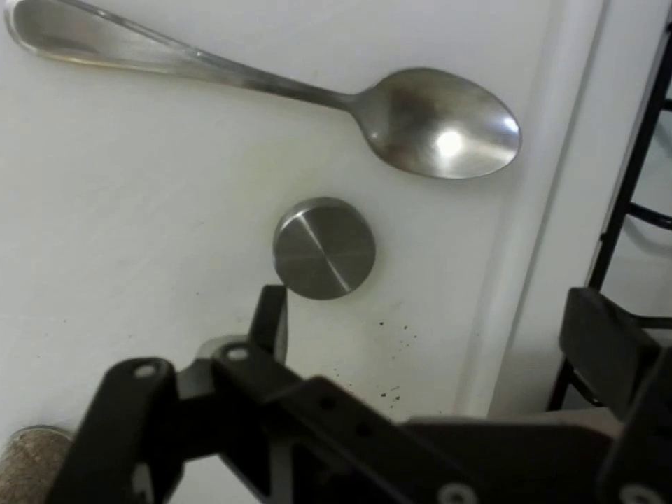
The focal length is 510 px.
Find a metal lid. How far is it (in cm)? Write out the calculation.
Location: (323, 246)
Edge pixels: (273, 248), (375, 248)
Size in pixels = 375 − 273 = 102 px
Actual size ≈ 4.4 cm
Depth = focal length × actual size / size in pixels = 510 × 4.4 / 102 = 22.0 cm
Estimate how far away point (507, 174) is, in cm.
23.1
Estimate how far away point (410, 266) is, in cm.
24.1
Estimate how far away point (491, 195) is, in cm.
23.3
